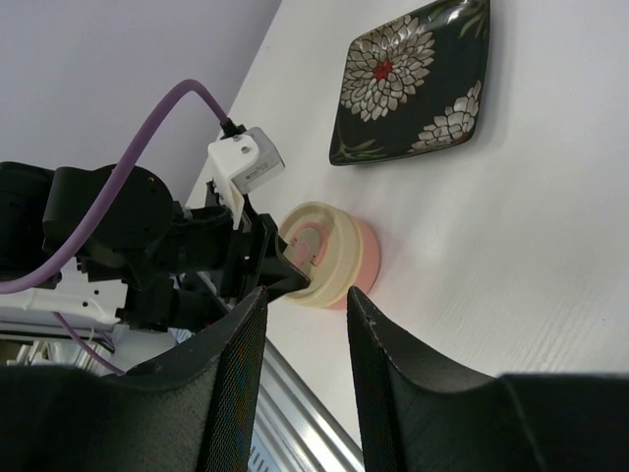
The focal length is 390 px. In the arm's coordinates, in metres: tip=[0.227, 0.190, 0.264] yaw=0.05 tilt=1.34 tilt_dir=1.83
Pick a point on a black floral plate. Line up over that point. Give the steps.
Black floral plate: at (414, 78)
Where the gripper would land: (505, 348)
Error right in the picture ~ -0.041 m
Error up in the picture ~ 0.313 m
Picture right, in the arm's axes = (cos(yaw), sin(yaw)) = (cos(0.05), sin(0.05)) = (0.999, 0.050)
Picture up, in the arm's axes = (-sin(yaw), cos(yaw)) = (-0.050, 0.999)
Move = error right * picture right + error up * picture up = -0.041 * (0.999, 0.050) + 0.313 * (-0.050, 0.999) = (-0.057, 0.311) m
New position = tip + move = (0.227, 0.190) + (-0.057, 0.311) = (0.170, 0.501) m
Distance to move = sqrt((-0.057)**2 + 0.311**2) = 0.316 m
Lined up before the move (within 0.02 m)? 0.316 >= 0.02, so no
